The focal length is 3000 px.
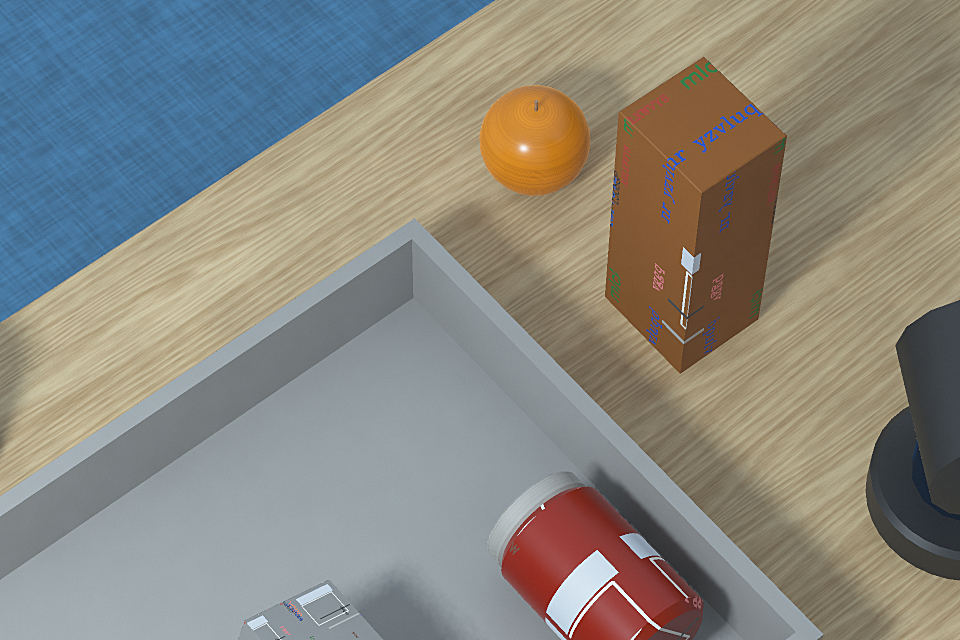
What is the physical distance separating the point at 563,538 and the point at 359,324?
0.250 meters

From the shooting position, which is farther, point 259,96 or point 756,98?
point 259,96

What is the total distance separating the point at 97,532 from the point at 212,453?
0.307ft

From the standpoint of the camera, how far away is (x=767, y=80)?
2162 millimetres

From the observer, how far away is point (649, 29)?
2.186 m

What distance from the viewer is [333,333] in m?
2.013

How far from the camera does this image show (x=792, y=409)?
2.013 m

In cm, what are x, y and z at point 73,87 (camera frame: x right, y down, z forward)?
(-42.7, -24.4, 314.8)

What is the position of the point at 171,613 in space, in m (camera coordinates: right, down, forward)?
(-0.198, 0.188, 1.925)

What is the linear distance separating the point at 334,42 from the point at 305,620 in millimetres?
1452

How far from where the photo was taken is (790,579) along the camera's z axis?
6.379ft

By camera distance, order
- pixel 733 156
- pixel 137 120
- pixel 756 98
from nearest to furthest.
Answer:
pixel 733 156
pixel 756 98
pixel 137 120

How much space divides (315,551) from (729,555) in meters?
0.275

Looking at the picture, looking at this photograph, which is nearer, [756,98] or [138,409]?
[138,409]

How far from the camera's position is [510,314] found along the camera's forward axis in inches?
80.82

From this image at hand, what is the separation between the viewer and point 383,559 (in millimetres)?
1947

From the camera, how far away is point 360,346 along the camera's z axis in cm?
203.5
